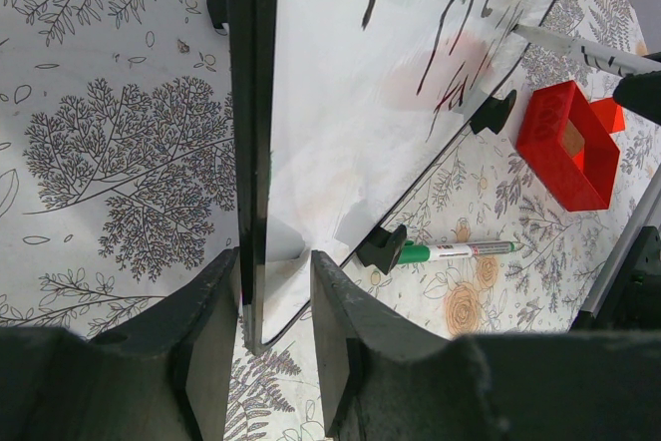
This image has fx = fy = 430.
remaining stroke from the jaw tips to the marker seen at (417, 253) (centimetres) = 6.5
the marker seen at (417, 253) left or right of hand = right
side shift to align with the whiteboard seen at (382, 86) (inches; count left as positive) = -1.1
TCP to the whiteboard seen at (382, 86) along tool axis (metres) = 0.015
